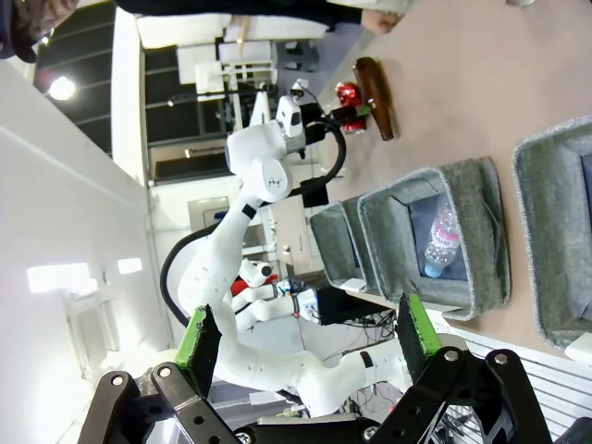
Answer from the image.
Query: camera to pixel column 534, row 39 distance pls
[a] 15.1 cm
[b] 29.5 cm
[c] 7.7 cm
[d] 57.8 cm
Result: [b]
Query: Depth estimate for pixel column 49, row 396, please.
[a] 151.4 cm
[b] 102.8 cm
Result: [a]
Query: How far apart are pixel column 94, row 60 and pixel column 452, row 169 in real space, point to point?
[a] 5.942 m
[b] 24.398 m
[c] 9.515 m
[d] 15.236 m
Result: [a]
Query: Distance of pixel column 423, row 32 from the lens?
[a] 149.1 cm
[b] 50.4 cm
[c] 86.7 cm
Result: [b]
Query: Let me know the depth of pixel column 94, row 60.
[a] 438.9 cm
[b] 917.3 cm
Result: [a]
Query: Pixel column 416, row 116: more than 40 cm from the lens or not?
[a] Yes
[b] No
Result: [a]
